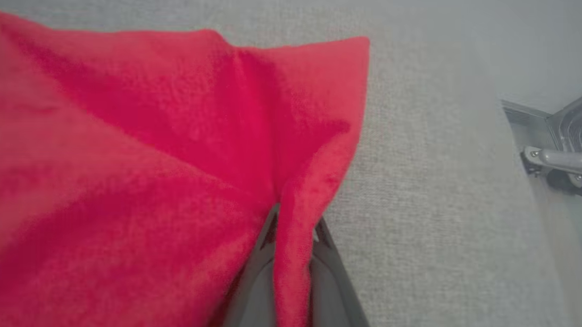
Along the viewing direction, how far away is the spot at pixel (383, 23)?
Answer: 18.6 cm
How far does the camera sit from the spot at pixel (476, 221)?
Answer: 12.9 cm
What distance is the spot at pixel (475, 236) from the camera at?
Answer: 12.5 cm
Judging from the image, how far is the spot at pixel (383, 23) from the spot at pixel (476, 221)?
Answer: 14.3 cm
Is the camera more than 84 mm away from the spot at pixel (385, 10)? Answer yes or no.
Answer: yes
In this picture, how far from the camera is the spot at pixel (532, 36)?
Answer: 46.4 cm
